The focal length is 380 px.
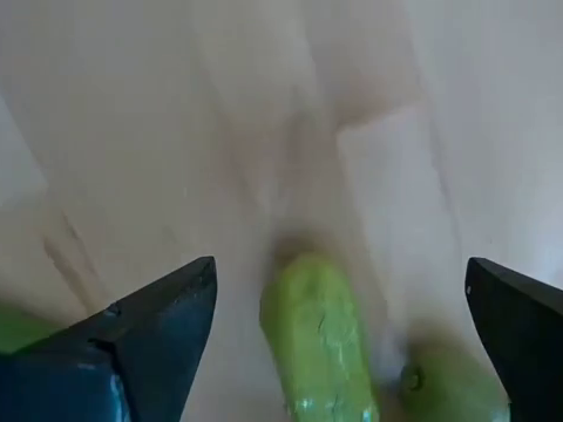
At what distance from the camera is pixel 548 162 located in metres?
0.181

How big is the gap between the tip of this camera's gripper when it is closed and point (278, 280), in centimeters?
8.2

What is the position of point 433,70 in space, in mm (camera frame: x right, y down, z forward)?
(72, -66, 175)

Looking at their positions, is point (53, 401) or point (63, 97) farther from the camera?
point (63, 97)

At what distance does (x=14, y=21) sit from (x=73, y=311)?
149 mm

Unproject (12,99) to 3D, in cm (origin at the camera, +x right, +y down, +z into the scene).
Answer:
(-13.0, -5.4, 19.5)

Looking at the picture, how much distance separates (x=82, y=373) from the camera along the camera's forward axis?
5.7 cm

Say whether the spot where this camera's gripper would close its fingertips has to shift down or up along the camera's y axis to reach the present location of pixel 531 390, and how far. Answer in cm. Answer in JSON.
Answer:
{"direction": "down", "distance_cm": 2.2}

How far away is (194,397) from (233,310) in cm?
6.5

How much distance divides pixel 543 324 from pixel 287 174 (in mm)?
135

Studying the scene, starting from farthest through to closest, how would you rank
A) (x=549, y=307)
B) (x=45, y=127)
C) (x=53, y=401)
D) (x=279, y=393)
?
(x=279, y=393)
(x=45, y=127)
(x=549, y=307)
(x=53, y=401)

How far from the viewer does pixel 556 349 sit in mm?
73

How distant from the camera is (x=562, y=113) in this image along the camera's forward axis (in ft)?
0.573

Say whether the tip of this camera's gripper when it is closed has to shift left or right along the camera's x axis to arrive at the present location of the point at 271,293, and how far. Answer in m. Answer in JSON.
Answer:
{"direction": "left", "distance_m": 0.024}

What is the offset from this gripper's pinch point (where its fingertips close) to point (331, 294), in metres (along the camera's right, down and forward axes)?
(0.003, 0.020, 0.065)

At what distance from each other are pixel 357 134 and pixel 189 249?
0.106m

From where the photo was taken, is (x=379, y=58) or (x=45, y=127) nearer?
(x=379, y=58)

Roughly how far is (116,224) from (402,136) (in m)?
0.154

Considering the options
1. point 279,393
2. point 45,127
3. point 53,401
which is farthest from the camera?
point 279,393

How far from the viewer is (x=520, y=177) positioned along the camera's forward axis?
7.26 inches

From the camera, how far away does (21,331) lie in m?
0.210

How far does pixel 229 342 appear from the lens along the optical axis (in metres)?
0.221

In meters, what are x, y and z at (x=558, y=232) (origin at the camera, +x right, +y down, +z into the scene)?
(0.147, 0.012, 0.190)

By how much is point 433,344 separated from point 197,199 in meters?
0.154

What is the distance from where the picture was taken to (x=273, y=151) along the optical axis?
0.191 meters

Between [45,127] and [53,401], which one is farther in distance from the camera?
[45,127]

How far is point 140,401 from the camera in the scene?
0.071m
